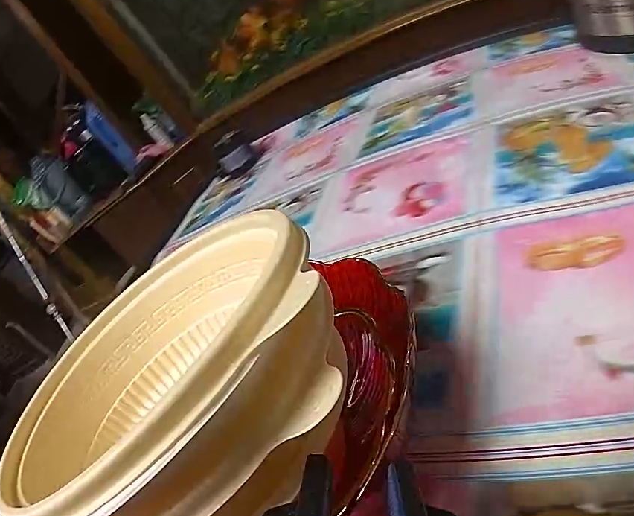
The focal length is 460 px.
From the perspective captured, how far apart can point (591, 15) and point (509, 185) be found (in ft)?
0.88

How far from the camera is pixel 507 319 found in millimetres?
206

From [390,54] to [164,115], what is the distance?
2.716ft

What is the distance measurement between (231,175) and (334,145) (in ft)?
0.65

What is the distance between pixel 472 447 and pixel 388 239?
0.17 meters

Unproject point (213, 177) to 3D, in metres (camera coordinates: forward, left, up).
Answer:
(0.758, 0.175, 0.140)

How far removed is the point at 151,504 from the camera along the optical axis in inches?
3.68

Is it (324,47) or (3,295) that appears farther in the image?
(3,295)

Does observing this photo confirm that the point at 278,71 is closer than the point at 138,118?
Yes

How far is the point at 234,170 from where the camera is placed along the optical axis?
65.5 cm

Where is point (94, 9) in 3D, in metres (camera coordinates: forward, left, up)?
(1.298, 0.773, 0.908)

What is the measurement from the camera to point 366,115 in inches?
21.55

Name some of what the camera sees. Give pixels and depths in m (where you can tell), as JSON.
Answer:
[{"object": "red plates", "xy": [380, 342]}, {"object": "cream bowls", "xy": [181, 400], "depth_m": 0.094}]

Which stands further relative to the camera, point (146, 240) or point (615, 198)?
point (146, 240)

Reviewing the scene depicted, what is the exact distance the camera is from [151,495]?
0.09 meters

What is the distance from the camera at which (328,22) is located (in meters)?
1.26

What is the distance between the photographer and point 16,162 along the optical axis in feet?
6.33

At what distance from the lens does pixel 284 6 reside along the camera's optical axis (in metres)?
1.24
